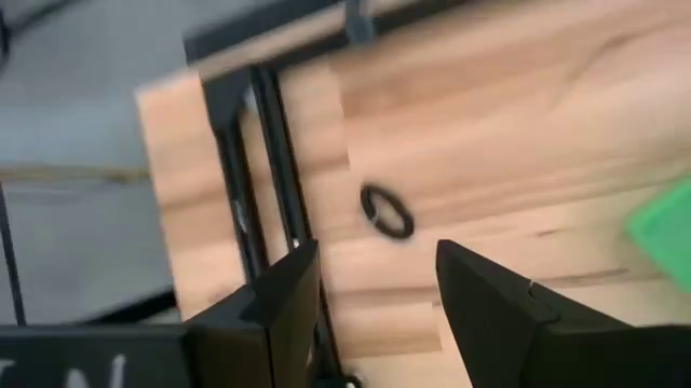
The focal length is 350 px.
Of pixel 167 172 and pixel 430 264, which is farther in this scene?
pixel 167 172

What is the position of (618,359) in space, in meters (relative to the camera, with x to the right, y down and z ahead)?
(0.034, 0.021, 0.044)

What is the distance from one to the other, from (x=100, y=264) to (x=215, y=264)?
144.3cm

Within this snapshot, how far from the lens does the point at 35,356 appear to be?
0.112ft

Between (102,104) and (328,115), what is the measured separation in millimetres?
1564

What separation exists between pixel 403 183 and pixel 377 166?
0.028m

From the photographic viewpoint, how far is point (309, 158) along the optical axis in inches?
13.30

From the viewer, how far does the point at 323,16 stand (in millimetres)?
311

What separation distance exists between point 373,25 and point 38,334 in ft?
1.054

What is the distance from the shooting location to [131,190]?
1391 mm

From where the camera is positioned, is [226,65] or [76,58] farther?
[76,58]

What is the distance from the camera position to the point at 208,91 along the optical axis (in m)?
0.345

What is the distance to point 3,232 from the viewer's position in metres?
1.640

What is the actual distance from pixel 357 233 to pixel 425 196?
71mm

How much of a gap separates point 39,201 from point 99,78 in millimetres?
638

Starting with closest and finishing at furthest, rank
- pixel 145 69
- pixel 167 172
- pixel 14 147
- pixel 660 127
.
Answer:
pixel 660 127
pixel 167 172
pixel 145 69
pixel 14 147

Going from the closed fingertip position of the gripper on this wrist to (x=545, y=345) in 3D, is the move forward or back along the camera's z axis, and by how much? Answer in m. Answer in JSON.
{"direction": "back", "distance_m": 0.052}

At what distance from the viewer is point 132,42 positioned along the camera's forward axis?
1.406 m

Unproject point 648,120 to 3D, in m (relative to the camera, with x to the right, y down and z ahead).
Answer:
(0.225, -0.058, 0.259)

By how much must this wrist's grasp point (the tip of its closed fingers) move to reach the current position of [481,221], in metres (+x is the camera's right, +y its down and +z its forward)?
(0.103, 0.002, 0.188)

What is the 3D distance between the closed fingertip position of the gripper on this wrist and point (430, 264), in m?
0.215

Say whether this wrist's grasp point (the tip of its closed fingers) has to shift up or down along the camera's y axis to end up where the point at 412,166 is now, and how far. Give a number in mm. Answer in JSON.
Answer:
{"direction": "up", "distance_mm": 46}

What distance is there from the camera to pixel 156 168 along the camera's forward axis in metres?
0.379

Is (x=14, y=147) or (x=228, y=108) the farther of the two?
(x=14, y=147)

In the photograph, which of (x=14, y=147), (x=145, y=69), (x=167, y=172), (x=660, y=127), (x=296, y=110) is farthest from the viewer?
(x=14, y=147)

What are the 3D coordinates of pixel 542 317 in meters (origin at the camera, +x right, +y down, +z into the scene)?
(0.034, 0.021, 0.061)

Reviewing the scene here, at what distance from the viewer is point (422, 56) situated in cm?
30.3
